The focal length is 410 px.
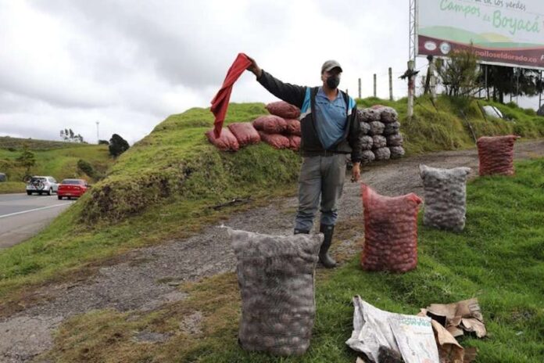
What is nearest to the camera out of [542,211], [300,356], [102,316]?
[300,356]

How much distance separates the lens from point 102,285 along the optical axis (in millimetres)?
4672

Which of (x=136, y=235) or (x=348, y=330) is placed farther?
(x=136, y=235)

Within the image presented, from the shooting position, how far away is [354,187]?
348 inches

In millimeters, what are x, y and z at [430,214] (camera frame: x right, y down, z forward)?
(1886, 396, 4906)

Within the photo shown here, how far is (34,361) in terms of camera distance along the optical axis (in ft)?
9.94

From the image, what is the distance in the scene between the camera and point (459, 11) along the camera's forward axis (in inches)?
675

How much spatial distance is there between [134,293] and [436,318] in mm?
2948

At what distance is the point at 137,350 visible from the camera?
9.50 feet

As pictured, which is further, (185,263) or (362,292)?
(185,263)

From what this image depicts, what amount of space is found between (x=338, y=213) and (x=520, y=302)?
11.5 ft

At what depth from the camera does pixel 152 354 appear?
9.18 feet

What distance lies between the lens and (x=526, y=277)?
395 cm

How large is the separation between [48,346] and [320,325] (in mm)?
2160

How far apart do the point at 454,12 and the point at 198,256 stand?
16307mm

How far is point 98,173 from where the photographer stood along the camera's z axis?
55.5m

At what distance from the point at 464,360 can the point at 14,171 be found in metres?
53.0

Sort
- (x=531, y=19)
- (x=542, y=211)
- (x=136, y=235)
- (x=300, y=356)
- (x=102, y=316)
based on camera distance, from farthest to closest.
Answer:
(x=531, y=19)
(x=136, y=235)
(x=542, y=211)
(x=102, y=316)
(x=300, y=356)

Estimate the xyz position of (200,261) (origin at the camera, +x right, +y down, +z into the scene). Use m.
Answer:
(-0.90, 1.01, 5.20)

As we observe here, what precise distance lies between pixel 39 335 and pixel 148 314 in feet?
3.01

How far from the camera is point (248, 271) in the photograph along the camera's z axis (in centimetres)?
255

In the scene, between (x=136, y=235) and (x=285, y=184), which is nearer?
(x=136, y=235)

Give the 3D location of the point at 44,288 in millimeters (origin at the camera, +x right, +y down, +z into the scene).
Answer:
(-2628, 1235, 4766)
